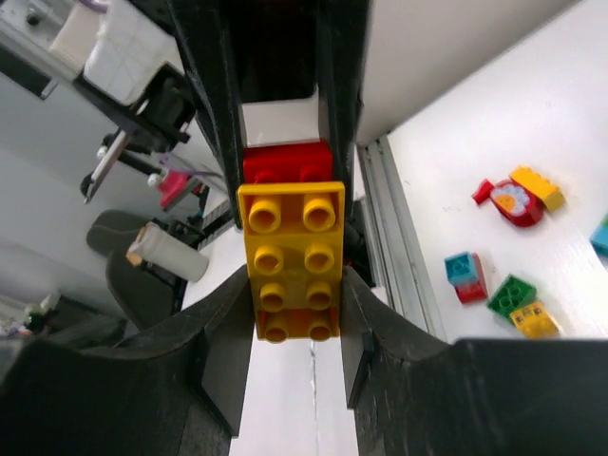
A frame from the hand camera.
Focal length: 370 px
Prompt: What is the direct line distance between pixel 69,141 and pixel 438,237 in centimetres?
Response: 256.1cm.

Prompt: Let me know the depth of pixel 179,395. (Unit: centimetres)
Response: 6.2cm.

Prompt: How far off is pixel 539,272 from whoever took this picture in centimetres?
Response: 42.5cm.

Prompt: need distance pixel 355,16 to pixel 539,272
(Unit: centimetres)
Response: 40.5cm.

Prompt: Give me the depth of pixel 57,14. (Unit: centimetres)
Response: 79.9cm.

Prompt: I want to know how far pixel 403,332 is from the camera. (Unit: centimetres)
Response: 8.1cm.

